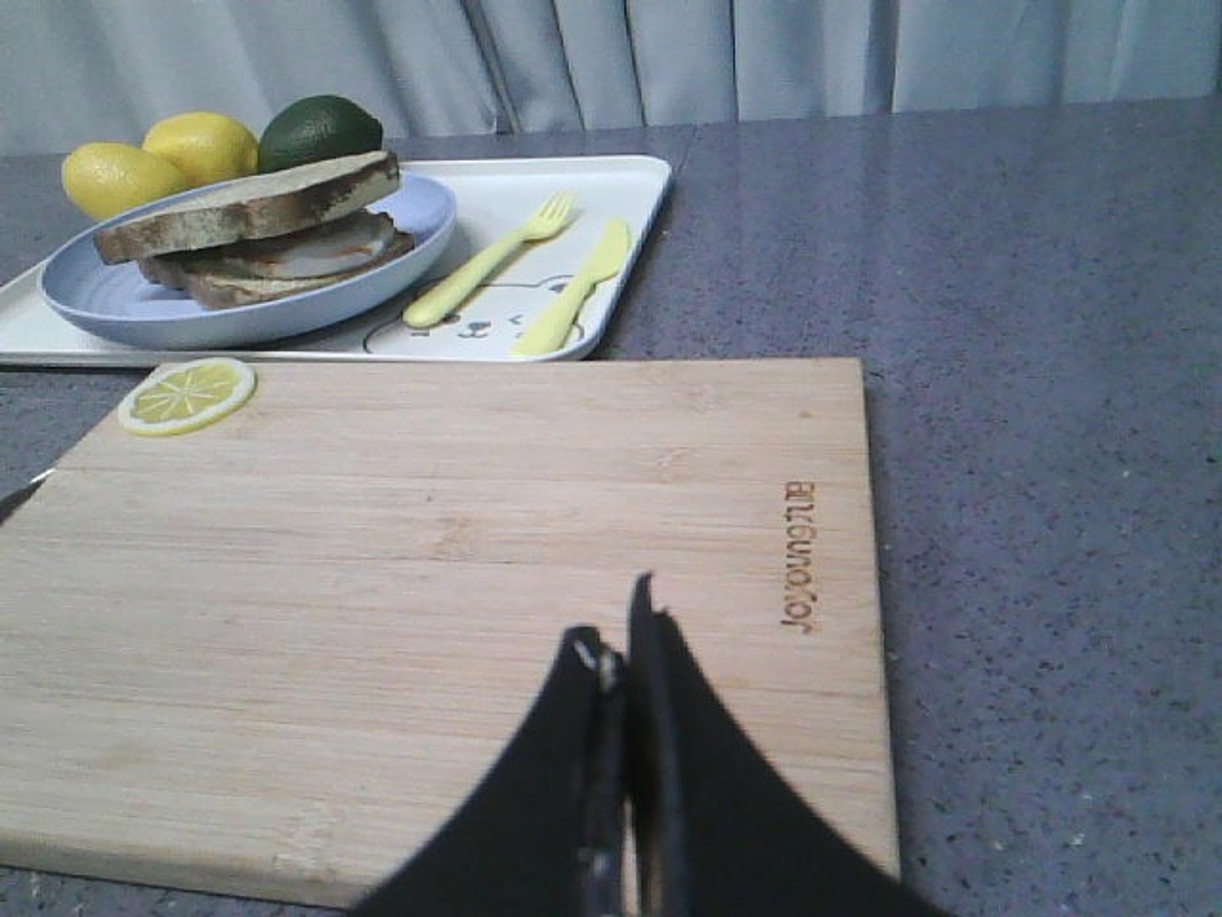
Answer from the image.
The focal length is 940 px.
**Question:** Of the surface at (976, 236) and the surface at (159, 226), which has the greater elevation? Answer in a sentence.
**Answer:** The one that's higher is the surface at (159, 226).

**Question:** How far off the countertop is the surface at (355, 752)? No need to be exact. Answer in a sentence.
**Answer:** Measured up from the countertop, the surface at (355, 752) is at 15 mm.

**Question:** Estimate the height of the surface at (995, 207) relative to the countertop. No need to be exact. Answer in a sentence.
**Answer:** Relative to the countertop, the height of the surface at (995, 207) is 0 mm.

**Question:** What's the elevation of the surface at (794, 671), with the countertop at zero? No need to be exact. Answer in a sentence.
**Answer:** The surface at (794, 671) is 17 mm above the countertop.

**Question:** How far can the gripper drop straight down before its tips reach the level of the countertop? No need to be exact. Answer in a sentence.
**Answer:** To bring its tips level with the countertop, the hand must descend 134 mm.

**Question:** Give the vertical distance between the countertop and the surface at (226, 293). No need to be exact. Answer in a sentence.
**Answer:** The surface at (226, 293) is 32 mm above the countertop.

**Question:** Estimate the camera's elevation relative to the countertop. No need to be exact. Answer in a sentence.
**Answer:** The camera is 227 mm above the countertop.

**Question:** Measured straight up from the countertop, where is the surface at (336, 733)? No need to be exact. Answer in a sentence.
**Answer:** Relative to the countertop, the height of the surface at (336, 733) is 16 mm.

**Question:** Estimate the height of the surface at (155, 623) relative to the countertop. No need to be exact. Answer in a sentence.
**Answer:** The surface at (155, 623) is 15 mm above the countertop.

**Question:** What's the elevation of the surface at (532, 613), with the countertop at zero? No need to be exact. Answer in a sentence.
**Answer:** The surface at (532, 613) is 16 mm above the countertop.

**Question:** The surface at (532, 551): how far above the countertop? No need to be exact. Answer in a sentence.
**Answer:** Measured up from the countertop, the surface at (532, 551) is at 16 mm.

